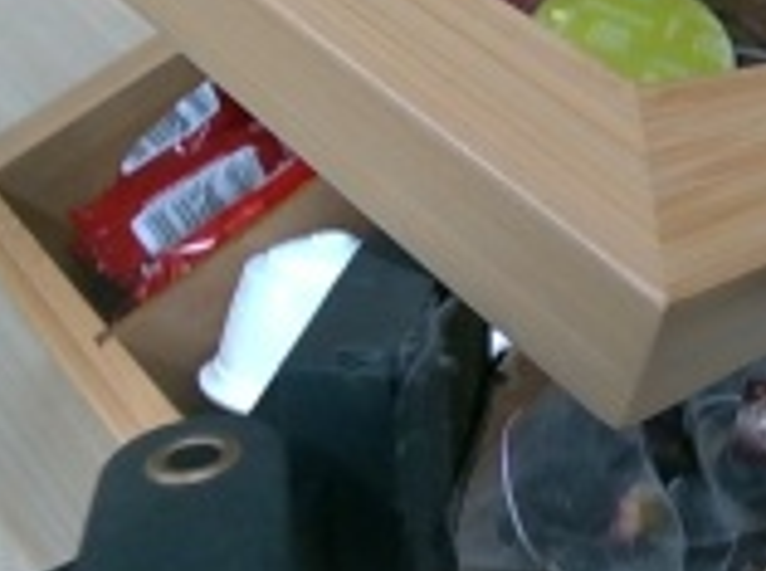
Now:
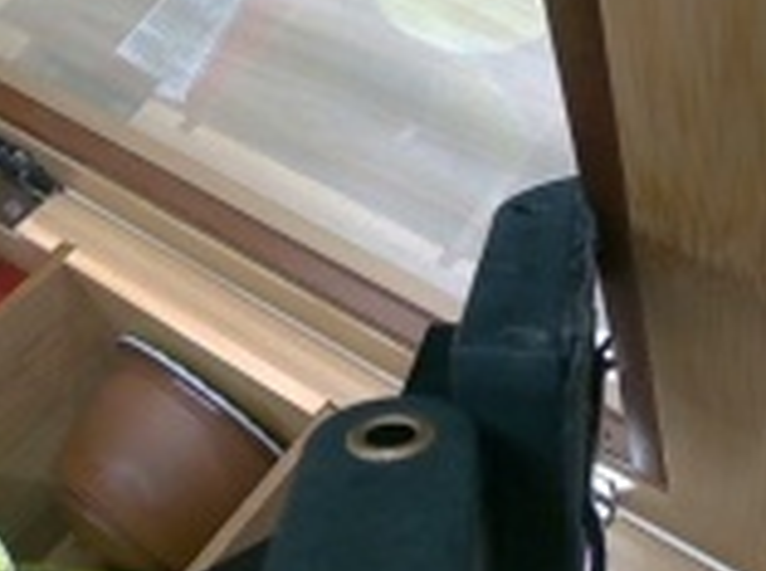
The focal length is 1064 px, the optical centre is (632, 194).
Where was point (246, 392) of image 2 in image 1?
out of view
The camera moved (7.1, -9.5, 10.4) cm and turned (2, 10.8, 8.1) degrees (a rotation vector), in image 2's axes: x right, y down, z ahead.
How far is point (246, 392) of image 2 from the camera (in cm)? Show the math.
Same point in image 1: out of view, so can't triangulate
Depth ≈ 19.6 cm
